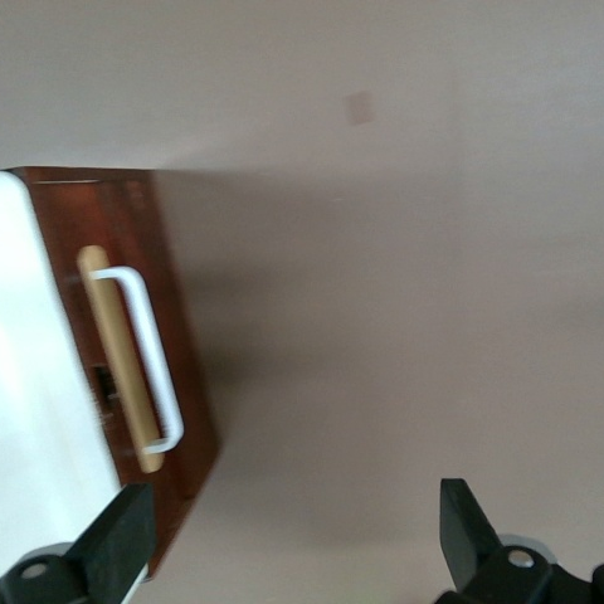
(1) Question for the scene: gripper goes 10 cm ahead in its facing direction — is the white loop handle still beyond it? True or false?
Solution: true
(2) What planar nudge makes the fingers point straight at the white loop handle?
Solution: left by 15.3 cm; up by 3.9 cm
